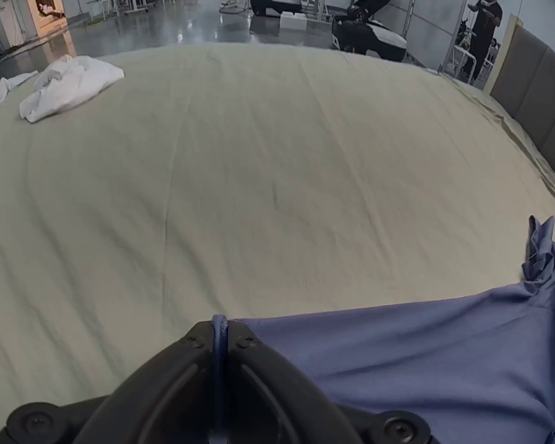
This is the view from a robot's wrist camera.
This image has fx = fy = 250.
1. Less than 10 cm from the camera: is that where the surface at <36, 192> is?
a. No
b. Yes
a. No
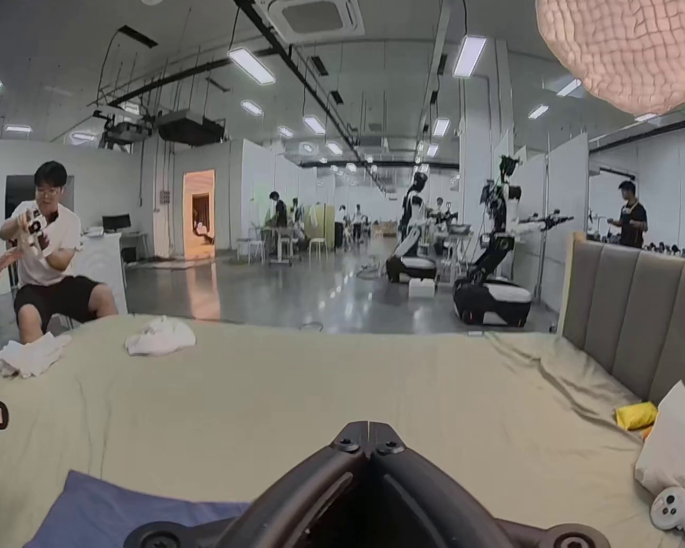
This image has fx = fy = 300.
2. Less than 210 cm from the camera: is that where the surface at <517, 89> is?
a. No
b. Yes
a. No
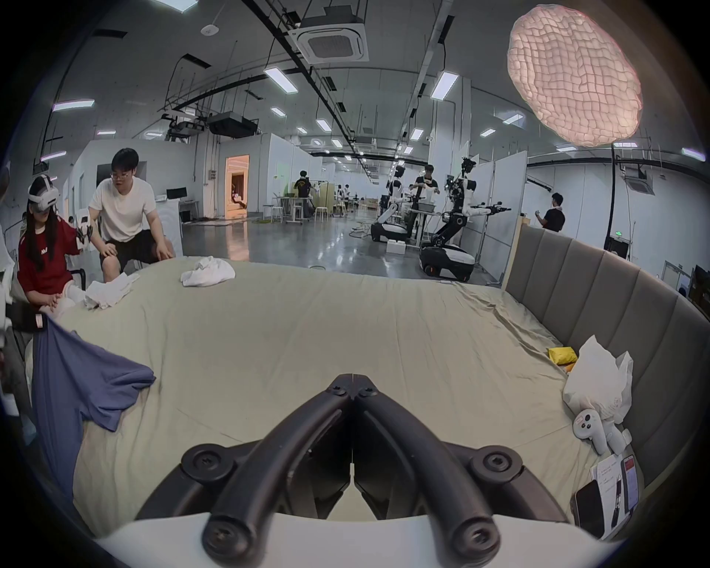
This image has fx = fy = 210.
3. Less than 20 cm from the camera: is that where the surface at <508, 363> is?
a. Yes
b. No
b. No
